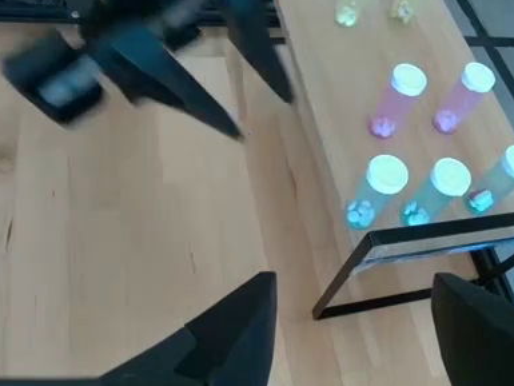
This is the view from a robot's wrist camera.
Which is nearer in depth, the pink bottle at (409, 80) or the white cap at (387, 176)? the white cap
Please work out how wide the white cap at (387, 176) is. about 1.1 inches
